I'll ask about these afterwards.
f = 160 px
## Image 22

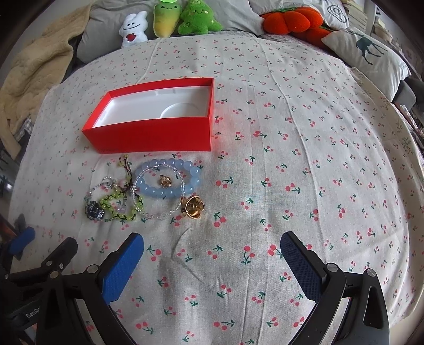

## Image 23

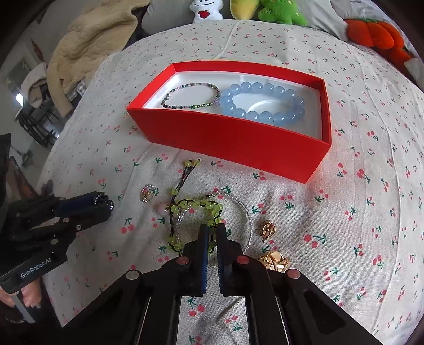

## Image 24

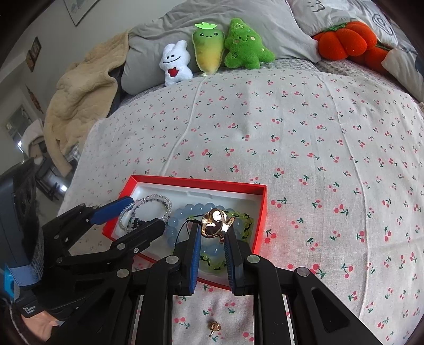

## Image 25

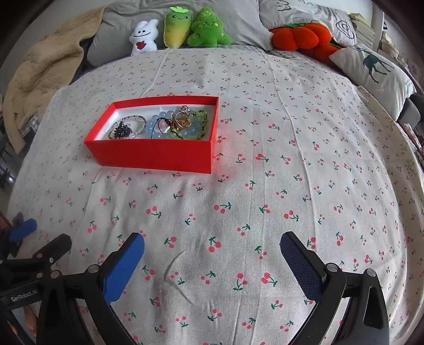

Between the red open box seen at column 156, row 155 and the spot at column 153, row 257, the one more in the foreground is the spot at column 153, row 257.
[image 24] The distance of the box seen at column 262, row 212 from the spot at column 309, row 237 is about 7.3 centimeters.
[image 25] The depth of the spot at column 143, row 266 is 14.3 centimeters.
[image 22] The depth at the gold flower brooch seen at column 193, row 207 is 16.9 centimeters.
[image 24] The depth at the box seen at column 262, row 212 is 12.6 centimeters.
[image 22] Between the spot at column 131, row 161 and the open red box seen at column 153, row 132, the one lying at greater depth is the spot at column 131, row 161.
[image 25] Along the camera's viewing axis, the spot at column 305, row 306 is 11.3 centimeters out.
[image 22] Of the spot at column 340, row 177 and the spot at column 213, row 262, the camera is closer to the spot at column 213, row 262.
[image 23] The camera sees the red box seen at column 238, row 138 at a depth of 11.4 centimeters.
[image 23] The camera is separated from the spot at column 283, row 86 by 12.7 centimeters.
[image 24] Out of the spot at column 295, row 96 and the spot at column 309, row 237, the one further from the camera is the spot at column 295, row 96.
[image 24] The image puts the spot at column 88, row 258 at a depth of 8.7 centimeters.
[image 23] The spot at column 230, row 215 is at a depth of 12.9 centimeters.
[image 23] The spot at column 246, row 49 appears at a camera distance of 22.9 centimeters.
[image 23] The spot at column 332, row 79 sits 17.1 centimeters from the camera.
